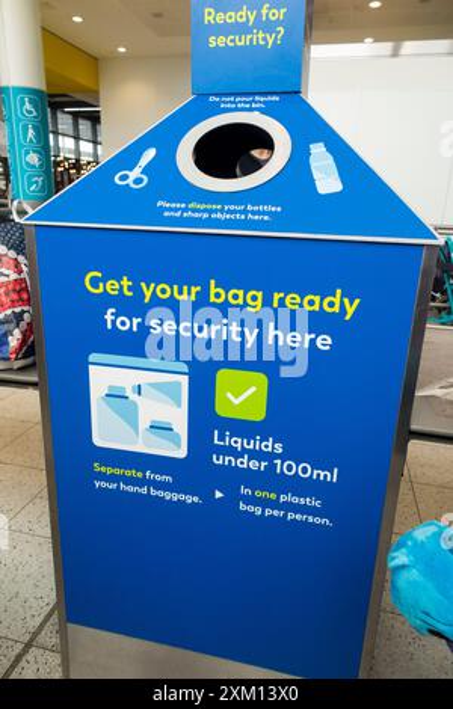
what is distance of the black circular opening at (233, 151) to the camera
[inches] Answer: 45.2 inches.
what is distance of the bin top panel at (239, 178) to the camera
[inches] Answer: 35.7 inches.
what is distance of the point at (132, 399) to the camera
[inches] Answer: 39.8 inches.
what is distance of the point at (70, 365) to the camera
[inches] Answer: 40.6 inches.
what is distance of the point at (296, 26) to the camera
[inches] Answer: 35.3 inches.
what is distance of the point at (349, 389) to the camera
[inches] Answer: 36.3 inches.
